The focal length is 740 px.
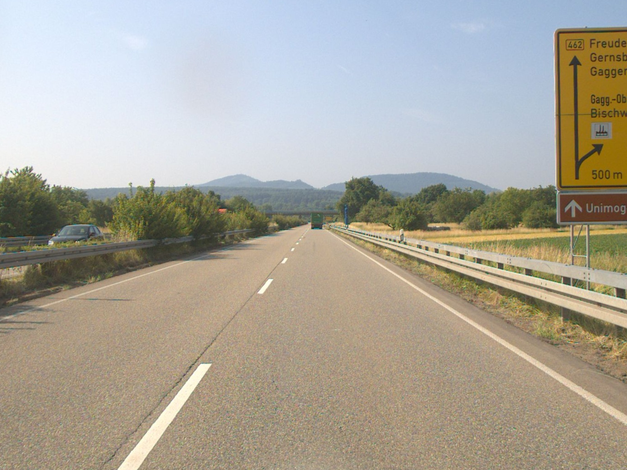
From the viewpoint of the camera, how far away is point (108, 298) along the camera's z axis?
48.9ft

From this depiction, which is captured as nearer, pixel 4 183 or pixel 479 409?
pixel 479 409

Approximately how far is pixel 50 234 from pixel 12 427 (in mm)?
50954

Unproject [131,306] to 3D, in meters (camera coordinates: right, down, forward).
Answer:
(-3.28, 1.24, 13.50)

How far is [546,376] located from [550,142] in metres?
8.97

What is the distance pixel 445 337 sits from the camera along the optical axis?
1032cm

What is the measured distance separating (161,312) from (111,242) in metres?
15.2

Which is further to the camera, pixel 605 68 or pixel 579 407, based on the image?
pixel 605 68

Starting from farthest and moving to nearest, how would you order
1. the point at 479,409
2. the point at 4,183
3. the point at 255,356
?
the point at 4,183 > the point at 255,356 > the point at 479,409

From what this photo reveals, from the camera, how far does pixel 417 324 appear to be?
37.9 feet

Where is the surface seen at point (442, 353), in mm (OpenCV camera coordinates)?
(1537, 1352, 8804)

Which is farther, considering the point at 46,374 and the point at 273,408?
the point at 46,374

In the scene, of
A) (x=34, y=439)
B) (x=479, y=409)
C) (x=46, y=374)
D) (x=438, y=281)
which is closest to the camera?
(x=34, y=439)

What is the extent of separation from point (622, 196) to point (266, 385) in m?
10.8

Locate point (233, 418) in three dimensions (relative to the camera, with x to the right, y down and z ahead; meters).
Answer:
(-0.63, 1.38, 5.90)

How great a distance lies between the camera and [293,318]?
12.1m

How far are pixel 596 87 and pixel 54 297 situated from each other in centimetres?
1188

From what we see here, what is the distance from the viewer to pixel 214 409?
617 cm

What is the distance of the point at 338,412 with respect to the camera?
20.0ft

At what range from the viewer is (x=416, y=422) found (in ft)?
19.0

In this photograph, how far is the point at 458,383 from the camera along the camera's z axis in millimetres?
7244

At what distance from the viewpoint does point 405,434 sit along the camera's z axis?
5.50 m

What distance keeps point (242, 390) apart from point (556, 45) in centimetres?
1099
